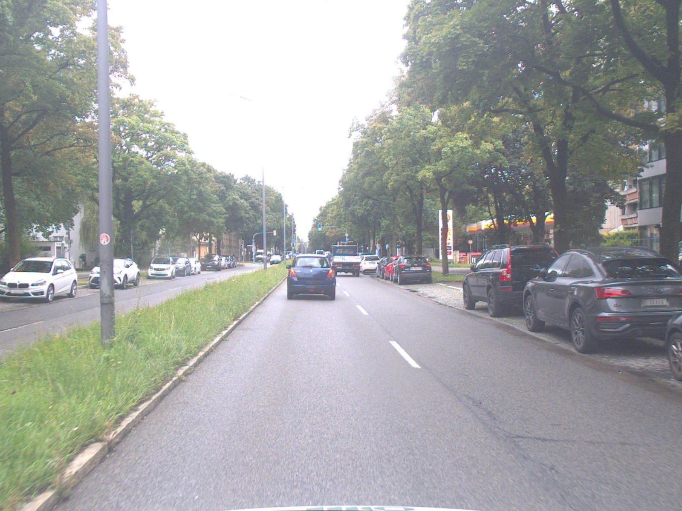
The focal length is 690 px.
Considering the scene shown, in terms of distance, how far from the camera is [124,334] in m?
8.85

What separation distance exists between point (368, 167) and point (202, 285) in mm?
27312

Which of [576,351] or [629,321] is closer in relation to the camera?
[629,321]

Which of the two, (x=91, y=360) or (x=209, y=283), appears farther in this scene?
(x=209, y=283)

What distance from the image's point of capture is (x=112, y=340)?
8.45 metres

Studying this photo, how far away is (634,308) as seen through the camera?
10909mm

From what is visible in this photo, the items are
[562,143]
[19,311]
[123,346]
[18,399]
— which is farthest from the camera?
[19,311]

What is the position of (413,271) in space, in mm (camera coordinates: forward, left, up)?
(36412, -3799, -797)

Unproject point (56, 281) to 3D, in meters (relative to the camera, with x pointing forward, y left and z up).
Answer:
(25.77, 10.78, -0.95)

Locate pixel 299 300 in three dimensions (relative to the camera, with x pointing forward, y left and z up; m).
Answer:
(22.76, 1.38, -1.43)

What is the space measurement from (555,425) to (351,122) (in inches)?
1730

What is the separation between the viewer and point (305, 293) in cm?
2314

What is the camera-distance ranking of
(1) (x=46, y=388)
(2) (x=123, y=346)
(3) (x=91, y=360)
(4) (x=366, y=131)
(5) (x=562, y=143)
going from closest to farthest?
(1) (x=46, y=388) < (3) (x=91, y=360) < (2) (x=123, y=346) < (5) (x=562, y=143) < (4) (x=366, y=131)

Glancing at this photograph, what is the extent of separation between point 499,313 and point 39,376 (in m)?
13.0

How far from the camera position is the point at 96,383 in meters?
5.95

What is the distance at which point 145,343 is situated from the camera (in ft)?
27.5

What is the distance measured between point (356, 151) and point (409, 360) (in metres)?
39.1

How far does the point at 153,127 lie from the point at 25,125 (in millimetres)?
21976

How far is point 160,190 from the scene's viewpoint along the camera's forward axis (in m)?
48.6

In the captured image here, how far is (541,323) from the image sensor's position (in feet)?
46.8

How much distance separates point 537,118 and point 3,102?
22186 millimetres

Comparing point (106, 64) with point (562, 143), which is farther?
point (562, 143)

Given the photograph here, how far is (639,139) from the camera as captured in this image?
15.4 m
